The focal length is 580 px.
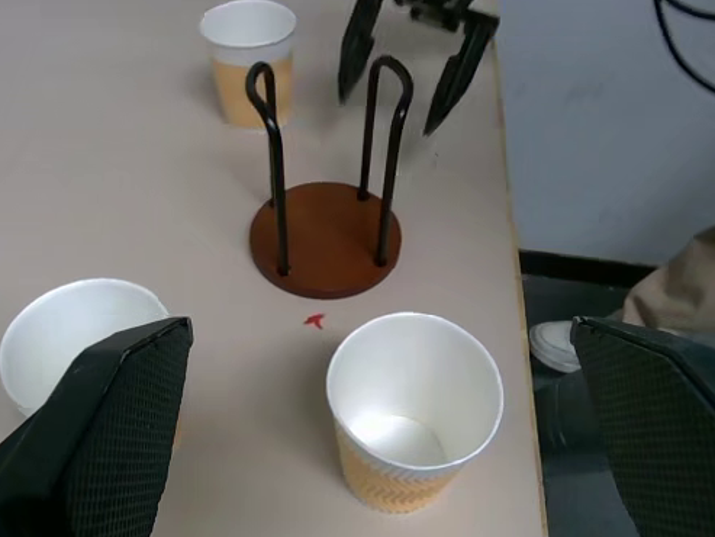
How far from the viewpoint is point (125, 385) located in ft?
0.235

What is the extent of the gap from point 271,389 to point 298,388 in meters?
0.015

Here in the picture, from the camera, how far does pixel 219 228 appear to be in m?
0.399

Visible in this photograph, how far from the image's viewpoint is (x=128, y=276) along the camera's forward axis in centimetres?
36.9

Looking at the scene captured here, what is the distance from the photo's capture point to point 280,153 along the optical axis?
1.050ft

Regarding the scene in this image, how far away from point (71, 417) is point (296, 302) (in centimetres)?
30.0

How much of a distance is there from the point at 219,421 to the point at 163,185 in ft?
0.662

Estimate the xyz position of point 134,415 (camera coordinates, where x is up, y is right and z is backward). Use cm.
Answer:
(-2.0, -3.0, -7.4)

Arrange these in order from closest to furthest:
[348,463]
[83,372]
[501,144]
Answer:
[83,372]
[348,463]
[501,144]

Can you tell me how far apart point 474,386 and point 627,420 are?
0.570 ft

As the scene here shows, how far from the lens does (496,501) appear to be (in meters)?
0.292

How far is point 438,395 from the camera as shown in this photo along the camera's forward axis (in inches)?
11.15

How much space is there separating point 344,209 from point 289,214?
1.54 inches

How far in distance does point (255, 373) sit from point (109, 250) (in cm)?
14.4

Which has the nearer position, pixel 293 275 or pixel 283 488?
pixel 283 488

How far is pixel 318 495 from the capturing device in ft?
0.943

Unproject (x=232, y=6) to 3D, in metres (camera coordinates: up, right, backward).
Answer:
(0.202, -0.096, -0.441)

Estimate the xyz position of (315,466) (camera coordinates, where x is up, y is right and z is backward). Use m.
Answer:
(-0.106, -0.022, -0.297)

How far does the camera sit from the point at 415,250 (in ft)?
1.298

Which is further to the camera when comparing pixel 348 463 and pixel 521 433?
pixel 521 433

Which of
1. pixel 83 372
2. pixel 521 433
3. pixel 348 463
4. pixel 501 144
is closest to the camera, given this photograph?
pixel 83 372

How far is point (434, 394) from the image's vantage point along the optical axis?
11.25 inches

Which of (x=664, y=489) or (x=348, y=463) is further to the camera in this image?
(x=348, y=463)
